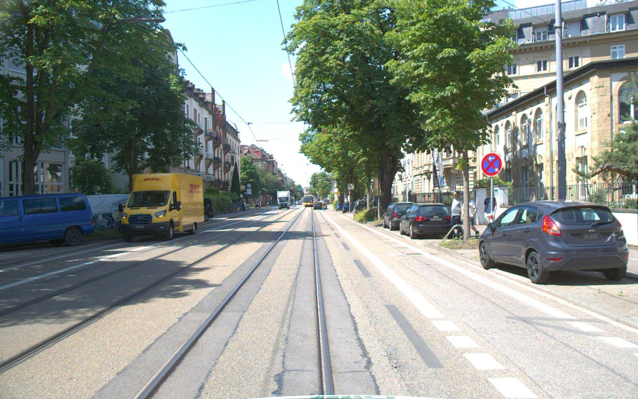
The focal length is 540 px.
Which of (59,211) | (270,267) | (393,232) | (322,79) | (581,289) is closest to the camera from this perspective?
(581,289)

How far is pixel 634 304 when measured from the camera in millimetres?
7744

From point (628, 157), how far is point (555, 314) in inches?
662

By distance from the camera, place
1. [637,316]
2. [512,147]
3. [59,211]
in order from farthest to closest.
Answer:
[512,147], [59,211], [637,316]

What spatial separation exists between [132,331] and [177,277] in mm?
4497

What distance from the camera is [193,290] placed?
9230 millimetres

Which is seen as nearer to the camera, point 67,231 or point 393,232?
point 67,231

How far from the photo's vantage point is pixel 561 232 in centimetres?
950

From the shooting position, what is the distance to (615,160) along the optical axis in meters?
21.5

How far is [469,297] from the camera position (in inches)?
330

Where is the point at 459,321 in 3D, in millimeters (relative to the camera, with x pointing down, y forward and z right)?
(1482, 6662, 1681)

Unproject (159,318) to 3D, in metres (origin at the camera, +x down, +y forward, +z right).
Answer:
(1.54, 7.08, -2.18)

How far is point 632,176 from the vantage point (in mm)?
21583

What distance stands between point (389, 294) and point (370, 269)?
10.3 ft

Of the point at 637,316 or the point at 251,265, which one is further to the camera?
the point at 251,265

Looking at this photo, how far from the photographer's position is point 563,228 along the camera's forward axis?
29.8ft

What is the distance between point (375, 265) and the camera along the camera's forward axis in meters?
12.6

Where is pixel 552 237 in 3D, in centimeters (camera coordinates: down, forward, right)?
(70, 957, 407)

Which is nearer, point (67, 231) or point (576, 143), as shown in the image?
point (67, 231)

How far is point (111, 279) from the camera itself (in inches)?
426

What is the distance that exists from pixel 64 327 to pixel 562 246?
7910 mm

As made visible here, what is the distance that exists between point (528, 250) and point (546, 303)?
2.10 m

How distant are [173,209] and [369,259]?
12142 mm
